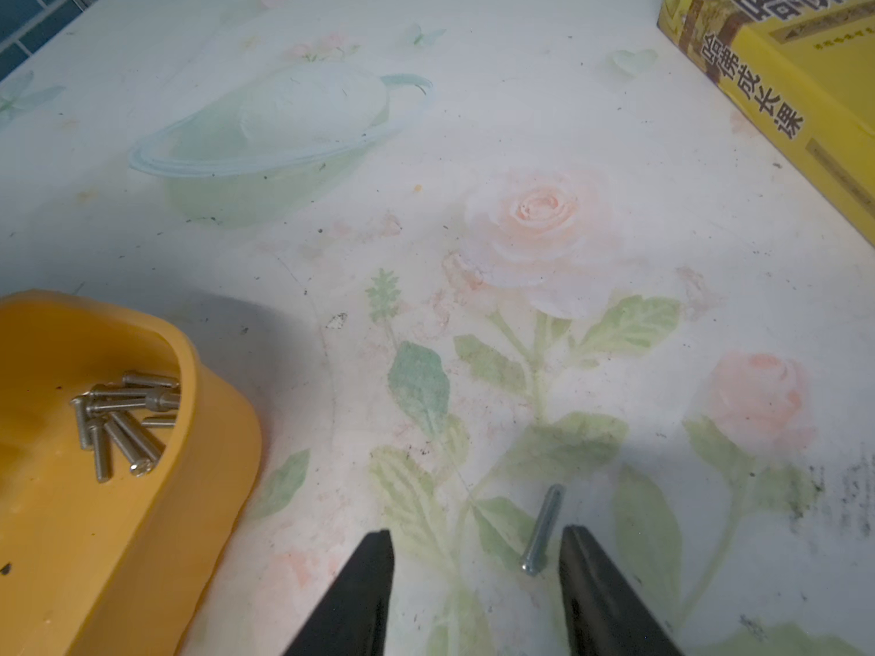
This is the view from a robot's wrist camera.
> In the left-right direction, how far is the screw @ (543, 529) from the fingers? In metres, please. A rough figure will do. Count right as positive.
+0.03
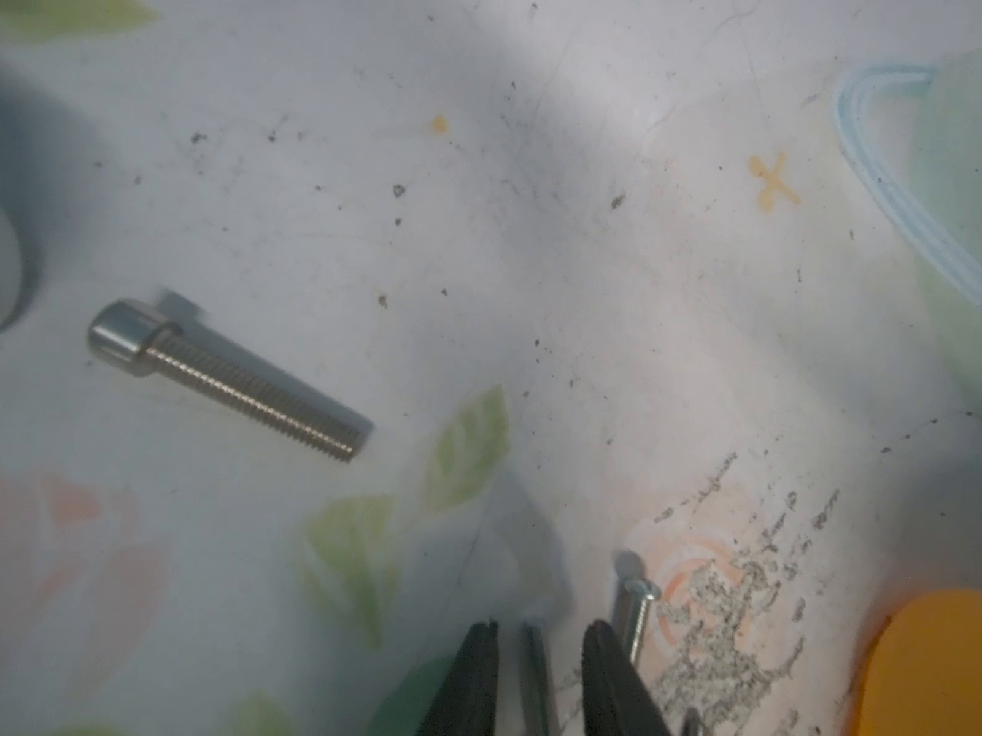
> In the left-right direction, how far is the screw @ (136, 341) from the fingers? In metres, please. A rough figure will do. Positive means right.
-0.07
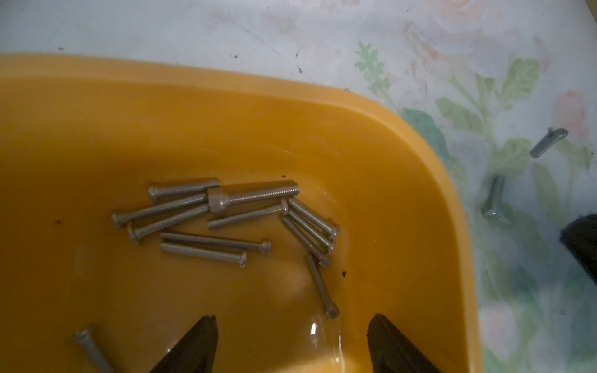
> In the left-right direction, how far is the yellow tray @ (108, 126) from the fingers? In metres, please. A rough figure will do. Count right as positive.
-0.06
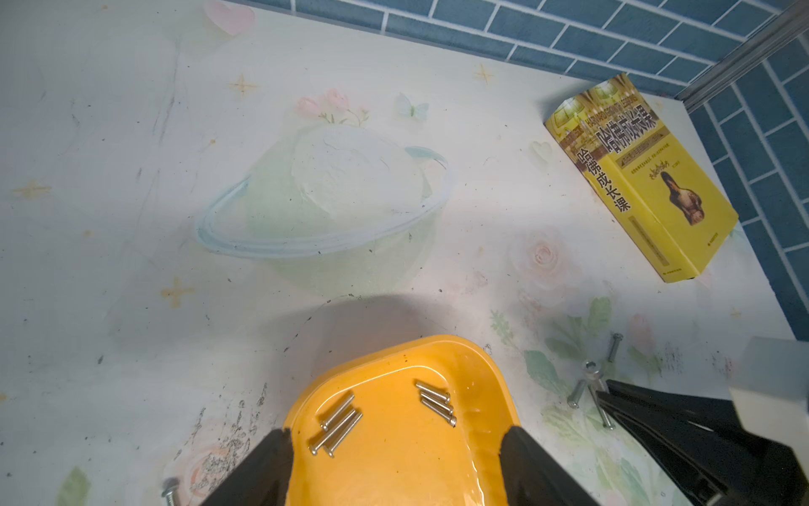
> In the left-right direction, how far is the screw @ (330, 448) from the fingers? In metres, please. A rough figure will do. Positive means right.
-0.05
